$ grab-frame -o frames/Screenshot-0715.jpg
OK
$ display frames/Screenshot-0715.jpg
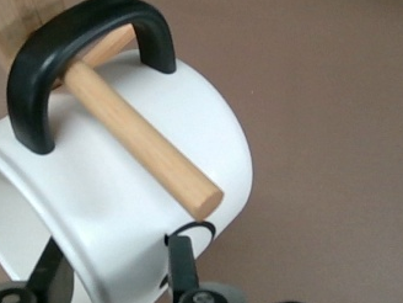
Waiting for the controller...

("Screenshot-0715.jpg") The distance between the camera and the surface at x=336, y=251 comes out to 462 millimetres.
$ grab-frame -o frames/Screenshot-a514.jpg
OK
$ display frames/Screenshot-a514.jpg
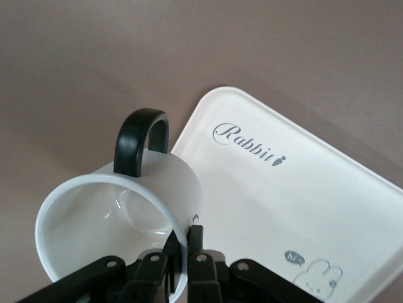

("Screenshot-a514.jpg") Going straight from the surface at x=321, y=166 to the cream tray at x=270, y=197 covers 67 millimetres.
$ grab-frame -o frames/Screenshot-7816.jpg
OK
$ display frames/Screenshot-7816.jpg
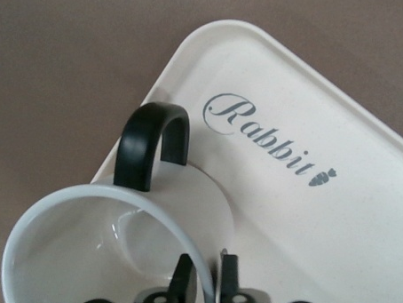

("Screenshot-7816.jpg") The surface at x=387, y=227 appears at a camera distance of 194 millimetres.
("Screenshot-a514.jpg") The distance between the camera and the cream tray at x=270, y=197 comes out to 293 millimetres.
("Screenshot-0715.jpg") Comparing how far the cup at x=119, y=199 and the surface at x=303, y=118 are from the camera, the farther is the surface at x=303, y=118.
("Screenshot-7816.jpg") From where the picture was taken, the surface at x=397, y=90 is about 183 millimetres away.
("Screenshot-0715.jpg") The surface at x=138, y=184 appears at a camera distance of 158 millimetres.
